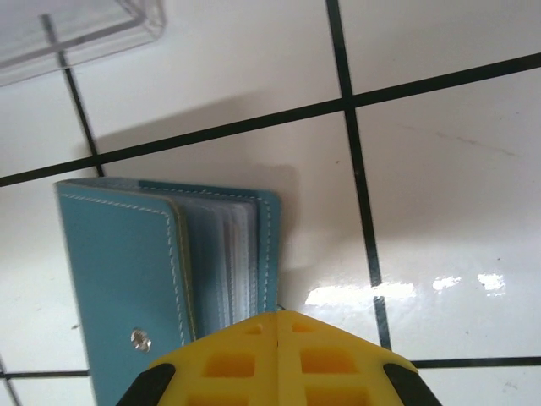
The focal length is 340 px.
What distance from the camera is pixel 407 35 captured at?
99mm

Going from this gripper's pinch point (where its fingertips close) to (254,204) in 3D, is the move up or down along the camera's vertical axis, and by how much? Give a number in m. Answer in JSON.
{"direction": "up", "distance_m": 0.035}

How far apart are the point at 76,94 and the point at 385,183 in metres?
0.12

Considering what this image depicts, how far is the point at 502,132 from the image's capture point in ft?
0.33

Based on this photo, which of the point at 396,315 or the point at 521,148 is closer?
the point at 521,148

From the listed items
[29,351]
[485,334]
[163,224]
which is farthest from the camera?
[29,351]

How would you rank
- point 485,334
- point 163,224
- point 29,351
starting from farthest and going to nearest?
point 29,351, point 485,334, point 163,224

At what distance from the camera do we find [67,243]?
0.12 meters

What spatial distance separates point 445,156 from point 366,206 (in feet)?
0.10

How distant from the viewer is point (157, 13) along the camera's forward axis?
0.363 ft

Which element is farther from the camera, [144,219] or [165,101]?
[165,101]

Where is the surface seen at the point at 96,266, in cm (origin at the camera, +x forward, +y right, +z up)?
(11.5, -6.0, -2.1)

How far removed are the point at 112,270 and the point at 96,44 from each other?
8.0cm

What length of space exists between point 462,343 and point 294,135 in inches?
3.80

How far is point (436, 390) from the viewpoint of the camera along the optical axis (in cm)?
12.7

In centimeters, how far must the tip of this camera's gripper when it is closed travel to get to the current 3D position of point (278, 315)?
1.0

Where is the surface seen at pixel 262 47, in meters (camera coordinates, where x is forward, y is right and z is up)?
(0.108, -0.003, 0.052)

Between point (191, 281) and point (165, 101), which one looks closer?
point (191, 281)

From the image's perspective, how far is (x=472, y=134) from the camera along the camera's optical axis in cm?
10.2

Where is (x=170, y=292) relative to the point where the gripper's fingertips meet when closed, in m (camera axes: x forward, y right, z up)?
(0.005, -0.032, 0.009)

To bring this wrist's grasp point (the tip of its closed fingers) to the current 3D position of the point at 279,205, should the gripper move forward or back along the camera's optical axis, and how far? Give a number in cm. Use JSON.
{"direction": "forward", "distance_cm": 2.7}

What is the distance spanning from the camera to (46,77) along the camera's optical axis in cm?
12.8

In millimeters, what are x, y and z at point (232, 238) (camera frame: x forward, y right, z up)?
(106, -12, -10)

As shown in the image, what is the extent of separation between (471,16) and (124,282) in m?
0.13

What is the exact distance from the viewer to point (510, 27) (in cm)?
9.3

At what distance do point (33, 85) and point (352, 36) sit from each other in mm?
122

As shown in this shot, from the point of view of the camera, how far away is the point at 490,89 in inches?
3.86
